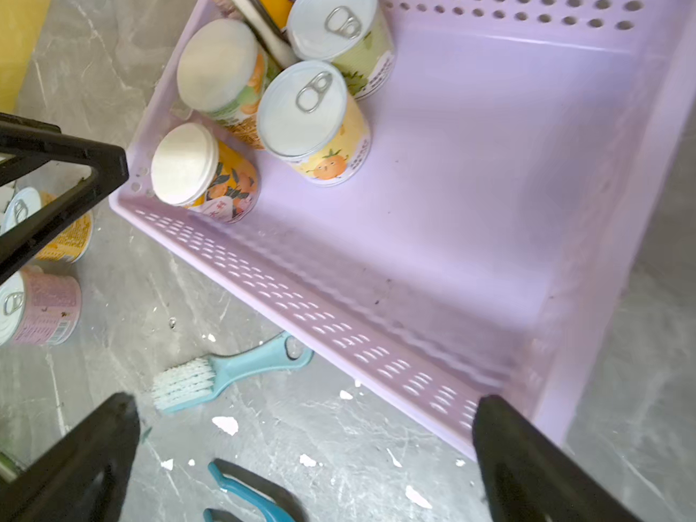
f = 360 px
the lilac basket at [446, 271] left/right of gripper: right
the tall can at [314, 129] left/right from fingers (cm; positive means right): 1.1
end effector to the lilac basket axial (cm): 15.1
side offset from the jaws to the teal brush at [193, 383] (cm; positive means right): -9.2
fingertip approach offset of the teal brush (cm): 15.5
the tall can at [314, 129] distance along gripper axis (cm): 19.9
